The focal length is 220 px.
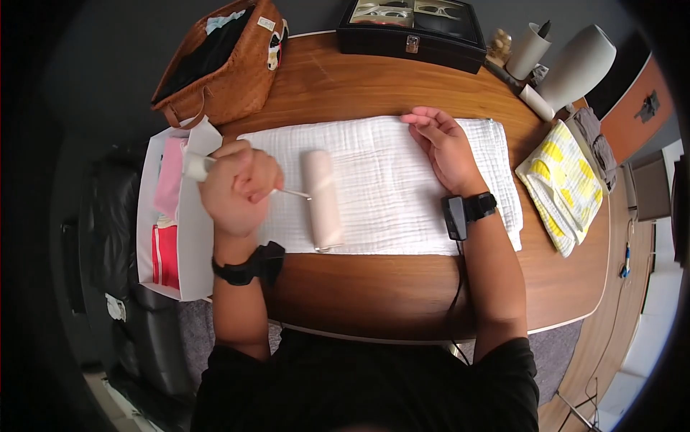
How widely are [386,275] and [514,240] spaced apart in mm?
255

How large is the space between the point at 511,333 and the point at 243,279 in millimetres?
395

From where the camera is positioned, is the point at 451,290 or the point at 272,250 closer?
the point at 272,250

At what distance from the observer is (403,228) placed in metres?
0.356

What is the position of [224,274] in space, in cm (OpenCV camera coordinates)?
(-16.4, 8.2, 24.1)

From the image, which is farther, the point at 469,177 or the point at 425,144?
the point at 425,144

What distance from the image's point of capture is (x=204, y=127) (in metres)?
0.371

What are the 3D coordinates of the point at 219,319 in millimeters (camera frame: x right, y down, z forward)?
(-214, 174, 276)

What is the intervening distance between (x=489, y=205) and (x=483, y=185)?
3.2cm

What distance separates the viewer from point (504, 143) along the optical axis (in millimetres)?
334

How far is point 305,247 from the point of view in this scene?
37.9cm

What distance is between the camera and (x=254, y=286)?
0.286m

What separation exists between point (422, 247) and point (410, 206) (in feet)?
0.232

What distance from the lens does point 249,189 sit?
0.210 metres

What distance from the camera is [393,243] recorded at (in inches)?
13.84

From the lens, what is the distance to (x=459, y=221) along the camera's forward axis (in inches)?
11.68

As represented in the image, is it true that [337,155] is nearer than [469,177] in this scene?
No

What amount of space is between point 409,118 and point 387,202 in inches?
6.03

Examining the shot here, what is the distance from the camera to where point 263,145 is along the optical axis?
1.332 ft

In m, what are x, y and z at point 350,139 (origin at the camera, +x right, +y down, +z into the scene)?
(-0.004, -0.129, 0.387)

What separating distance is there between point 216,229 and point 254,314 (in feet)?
0.493
